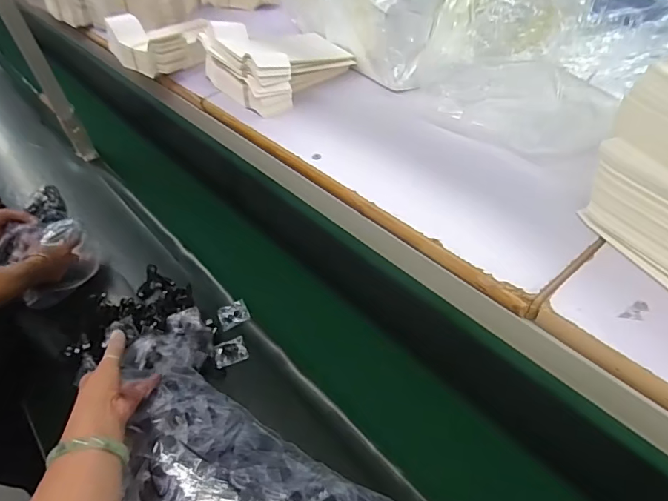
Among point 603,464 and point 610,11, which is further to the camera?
point 603,464

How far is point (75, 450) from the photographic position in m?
0.40

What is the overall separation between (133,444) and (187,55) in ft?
1.52

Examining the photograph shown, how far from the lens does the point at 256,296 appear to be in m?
0.85

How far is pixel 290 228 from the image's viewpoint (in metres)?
0.99

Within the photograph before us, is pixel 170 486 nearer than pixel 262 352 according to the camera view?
Yes

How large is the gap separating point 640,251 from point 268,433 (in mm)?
466

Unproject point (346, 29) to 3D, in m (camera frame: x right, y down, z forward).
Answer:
(0.014, -0.242, 0.503)

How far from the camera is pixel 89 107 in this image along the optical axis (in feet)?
4.06

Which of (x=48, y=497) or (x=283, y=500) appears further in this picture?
(x=283, y=500)

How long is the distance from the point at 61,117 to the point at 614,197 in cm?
135.8

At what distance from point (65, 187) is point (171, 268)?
512 mm

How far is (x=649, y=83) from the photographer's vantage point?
0.27 meters

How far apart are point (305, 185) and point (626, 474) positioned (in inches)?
25.35

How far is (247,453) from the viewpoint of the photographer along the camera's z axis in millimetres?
516

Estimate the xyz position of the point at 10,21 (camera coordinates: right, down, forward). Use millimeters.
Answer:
(-755, -533, 1074)

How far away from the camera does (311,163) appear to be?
1.290ft

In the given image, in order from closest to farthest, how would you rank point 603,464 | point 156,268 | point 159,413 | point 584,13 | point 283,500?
point 584,13, point 283,500, point 159,413, point 603,464, point 156,268

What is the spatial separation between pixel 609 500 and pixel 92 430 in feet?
2.33

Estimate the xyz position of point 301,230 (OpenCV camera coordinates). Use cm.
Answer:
(-7.1, -4.3, 97.5)

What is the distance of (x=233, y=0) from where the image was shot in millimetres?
700

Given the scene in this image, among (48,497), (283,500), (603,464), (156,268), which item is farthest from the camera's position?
(156,268)

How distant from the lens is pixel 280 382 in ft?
2.33
